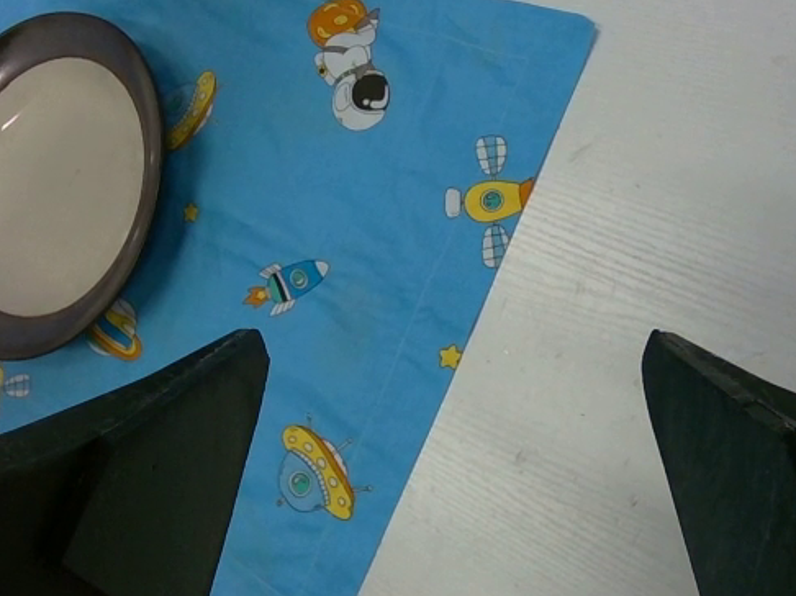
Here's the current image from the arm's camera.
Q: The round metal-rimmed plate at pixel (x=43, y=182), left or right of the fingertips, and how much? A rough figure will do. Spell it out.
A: Left: twenty-seven centimetres.
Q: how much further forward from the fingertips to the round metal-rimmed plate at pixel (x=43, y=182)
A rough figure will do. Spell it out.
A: Twenty-three centimetres.
